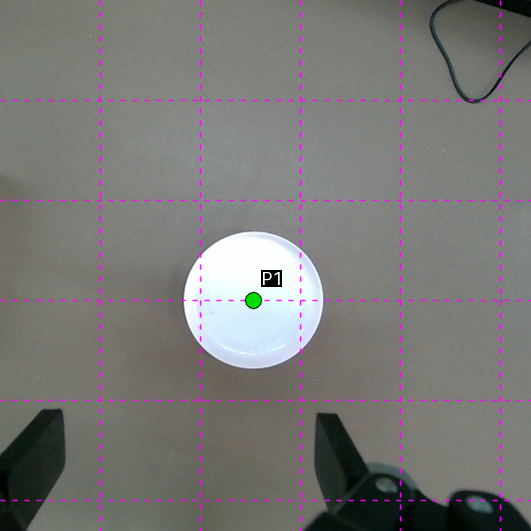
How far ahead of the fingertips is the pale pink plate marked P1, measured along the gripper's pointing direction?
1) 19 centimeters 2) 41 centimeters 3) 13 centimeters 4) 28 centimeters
2
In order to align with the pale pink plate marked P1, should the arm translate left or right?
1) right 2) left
1
